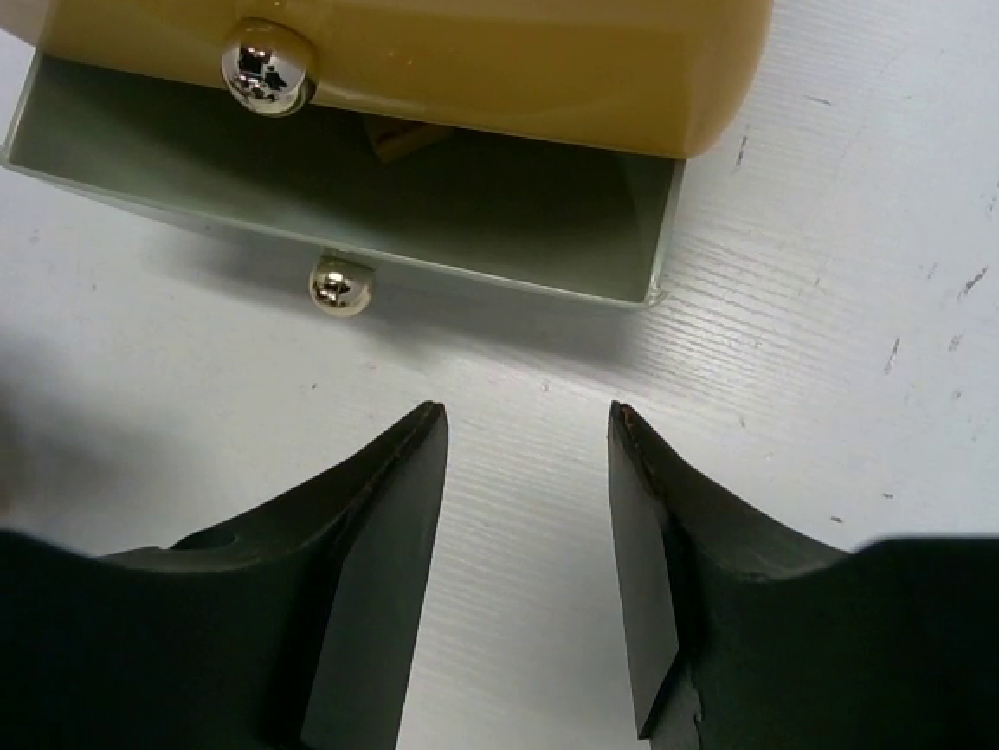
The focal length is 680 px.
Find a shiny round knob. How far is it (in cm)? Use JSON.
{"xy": [267, 64], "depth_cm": 16.1}
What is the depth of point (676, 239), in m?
0.285
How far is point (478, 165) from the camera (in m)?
0.276
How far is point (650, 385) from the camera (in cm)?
28.0
